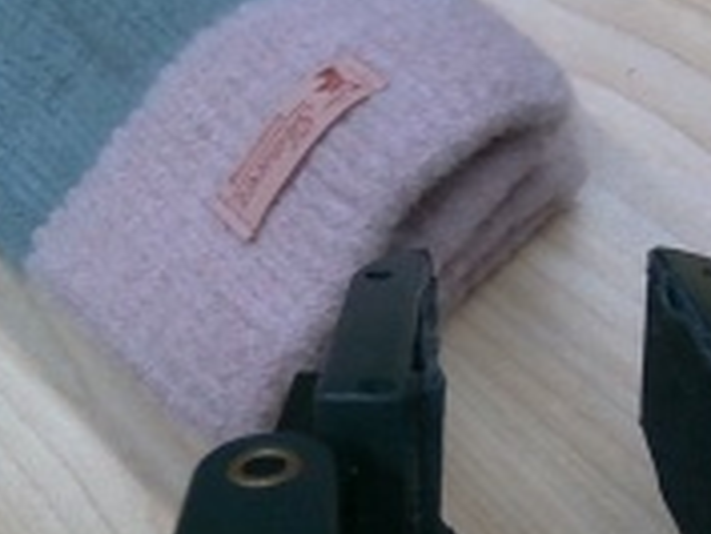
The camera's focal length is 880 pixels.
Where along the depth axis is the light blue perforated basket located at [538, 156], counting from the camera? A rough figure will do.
I don't see any light blue perforated basket in this image.
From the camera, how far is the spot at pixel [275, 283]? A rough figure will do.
Its depth is about 13 centimetres.
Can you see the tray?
No
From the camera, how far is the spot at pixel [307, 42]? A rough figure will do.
About 14 centimetres from the camera.
